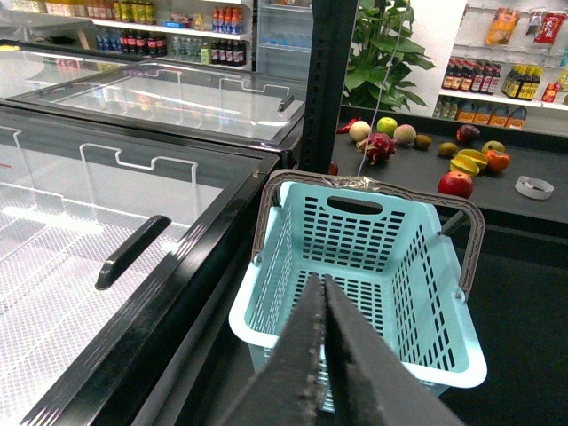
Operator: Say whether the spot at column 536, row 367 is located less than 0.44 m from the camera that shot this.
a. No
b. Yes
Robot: a.
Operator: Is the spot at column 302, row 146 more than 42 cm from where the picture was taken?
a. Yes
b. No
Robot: a.
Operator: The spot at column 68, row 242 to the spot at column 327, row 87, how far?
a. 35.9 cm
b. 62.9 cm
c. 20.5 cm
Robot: b.
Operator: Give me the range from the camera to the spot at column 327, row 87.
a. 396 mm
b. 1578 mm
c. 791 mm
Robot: c.
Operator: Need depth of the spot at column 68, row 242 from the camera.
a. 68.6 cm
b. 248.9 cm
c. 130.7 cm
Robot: a.
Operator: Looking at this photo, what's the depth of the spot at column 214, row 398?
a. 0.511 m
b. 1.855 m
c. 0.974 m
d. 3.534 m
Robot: a.
